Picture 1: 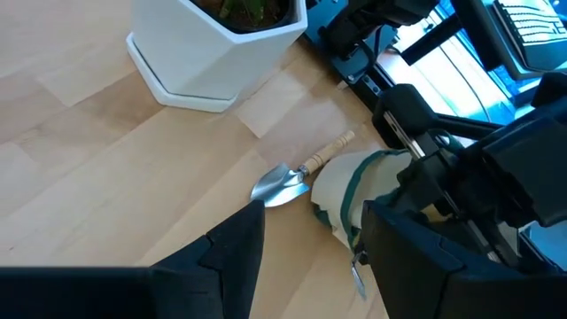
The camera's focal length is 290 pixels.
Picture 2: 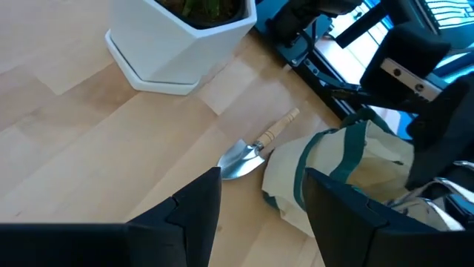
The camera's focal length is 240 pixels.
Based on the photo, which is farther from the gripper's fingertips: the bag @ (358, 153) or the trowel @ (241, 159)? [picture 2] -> the trowel
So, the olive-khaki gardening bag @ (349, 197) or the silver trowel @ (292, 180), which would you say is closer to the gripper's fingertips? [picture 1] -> the olive-khaki gardening bag
